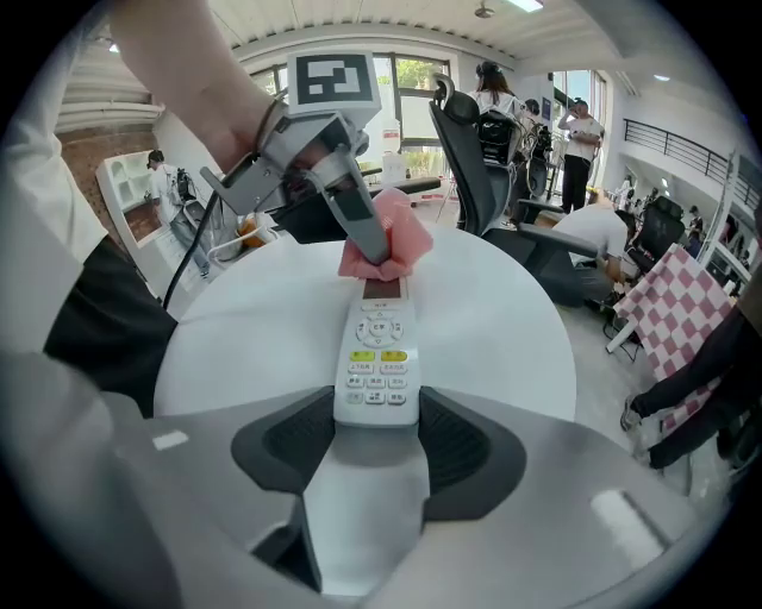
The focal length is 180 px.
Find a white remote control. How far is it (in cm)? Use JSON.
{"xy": [379, 371], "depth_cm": 10.3}
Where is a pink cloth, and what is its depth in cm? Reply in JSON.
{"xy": [408, 238], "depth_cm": 15.9}
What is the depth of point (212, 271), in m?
0.699
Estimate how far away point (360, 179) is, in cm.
12.0
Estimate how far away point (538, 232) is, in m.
0.374
